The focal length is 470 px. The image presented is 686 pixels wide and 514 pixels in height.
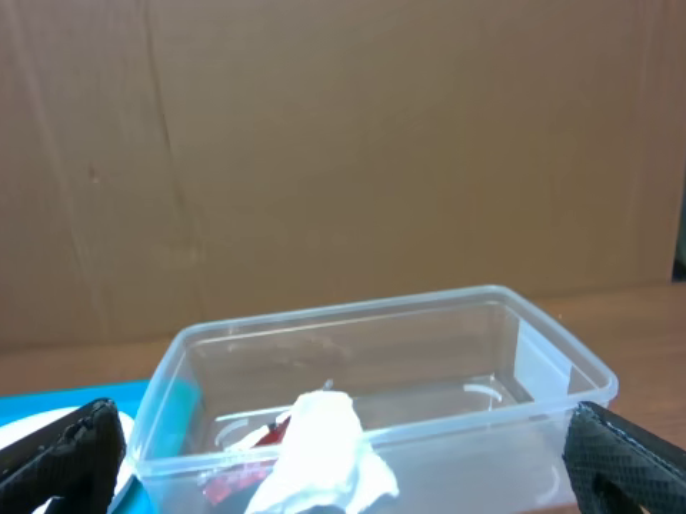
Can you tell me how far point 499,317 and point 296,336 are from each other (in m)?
0.197

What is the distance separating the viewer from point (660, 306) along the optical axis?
0.596 meters

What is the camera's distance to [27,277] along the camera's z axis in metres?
0.609

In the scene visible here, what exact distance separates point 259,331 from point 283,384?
0.204 ft

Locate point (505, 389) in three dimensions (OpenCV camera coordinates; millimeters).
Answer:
(159, 129, 453)

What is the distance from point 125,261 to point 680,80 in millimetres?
751

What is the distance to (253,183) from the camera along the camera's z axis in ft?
1.925

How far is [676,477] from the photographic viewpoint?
6.4 centimetres

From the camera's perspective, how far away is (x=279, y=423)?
0.375 metres

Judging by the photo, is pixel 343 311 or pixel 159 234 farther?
pixel 159 234

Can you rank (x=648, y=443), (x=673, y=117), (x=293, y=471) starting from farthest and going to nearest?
(x=673, y=117) > (x=293, y=471) > (x=648, y=443)

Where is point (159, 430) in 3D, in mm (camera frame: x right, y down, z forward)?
(-127, 120, 318)

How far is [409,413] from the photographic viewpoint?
440 millimetres

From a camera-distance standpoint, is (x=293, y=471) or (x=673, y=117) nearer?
(x=293, y=471)

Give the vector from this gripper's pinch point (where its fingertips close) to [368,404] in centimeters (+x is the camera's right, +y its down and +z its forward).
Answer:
(2.5, 11.2, 36.3)

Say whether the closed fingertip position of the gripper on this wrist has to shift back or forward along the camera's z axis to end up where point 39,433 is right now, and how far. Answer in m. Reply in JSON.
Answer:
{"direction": "back", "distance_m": 0.020}

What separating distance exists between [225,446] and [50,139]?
1.389 ft

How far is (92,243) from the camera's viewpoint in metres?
0.599

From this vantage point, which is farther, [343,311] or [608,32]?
[608,32]

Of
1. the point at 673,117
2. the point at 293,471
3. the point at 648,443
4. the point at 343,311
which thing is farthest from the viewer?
the point at 673,117

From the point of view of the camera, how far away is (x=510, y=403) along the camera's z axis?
0.437 m

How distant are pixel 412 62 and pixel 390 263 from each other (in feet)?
0.838

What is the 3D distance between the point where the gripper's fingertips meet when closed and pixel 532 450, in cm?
25.6

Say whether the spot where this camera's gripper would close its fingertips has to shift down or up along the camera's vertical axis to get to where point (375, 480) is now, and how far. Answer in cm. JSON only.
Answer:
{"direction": "down", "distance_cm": 10.8}

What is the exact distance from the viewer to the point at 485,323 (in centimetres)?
45.7

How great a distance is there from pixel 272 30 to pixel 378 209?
248mm

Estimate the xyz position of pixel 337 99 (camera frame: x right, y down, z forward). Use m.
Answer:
(-0.006, -0.191, 0.561)
